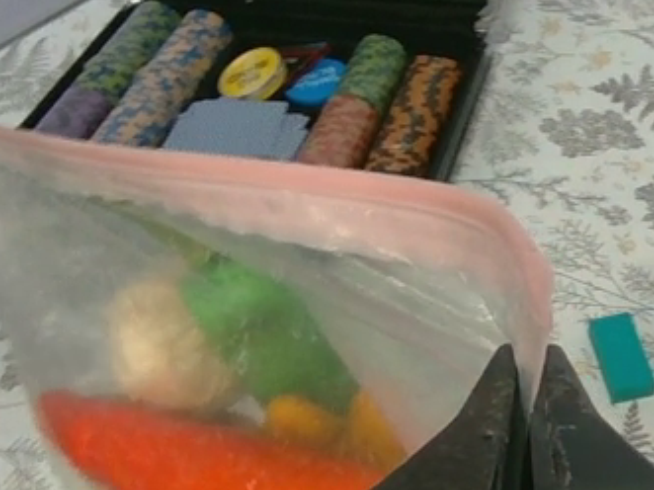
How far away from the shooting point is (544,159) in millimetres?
577

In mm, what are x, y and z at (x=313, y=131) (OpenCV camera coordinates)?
(-6, -74, 578)

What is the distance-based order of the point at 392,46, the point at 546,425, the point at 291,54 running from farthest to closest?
the point at 291,54
the point at 392,46
the point at 546,425

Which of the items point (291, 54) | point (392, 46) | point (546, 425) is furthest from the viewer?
point (291, 54)

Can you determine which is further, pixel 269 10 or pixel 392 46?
pixel 269 10

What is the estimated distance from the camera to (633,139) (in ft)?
1.88

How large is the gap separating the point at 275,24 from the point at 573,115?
0.800 ft

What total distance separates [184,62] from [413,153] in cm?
20.0

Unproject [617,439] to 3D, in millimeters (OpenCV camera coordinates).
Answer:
(33, 22, 93)

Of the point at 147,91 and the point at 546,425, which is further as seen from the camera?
the point at 147,91

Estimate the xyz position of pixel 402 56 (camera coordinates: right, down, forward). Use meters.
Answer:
(0.056, -0.136, 0.624)

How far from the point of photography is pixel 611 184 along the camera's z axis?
0.55 metres

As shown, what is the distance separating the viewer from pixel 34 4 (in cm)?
87.7

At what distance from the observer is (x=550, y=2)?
2.287 feet

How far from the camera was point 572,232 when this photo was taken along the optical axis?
52.8 centimetres

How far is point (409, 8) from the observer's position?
657 mm

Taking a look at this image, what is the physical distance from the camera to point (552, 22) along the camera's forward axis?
0.68 meters

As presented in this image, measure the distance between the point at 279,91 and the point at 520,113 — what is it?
0.588 ft

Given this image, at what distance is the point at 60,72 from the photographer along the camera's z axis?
2.458 ft

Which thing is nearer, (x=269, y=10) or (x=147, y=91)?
(x=147, y=91)

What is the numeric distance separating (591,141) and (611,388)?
20.7cm

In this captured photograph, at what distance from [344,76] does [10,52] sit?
12.61 inches

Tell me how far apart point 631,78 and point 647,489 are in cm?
59.3
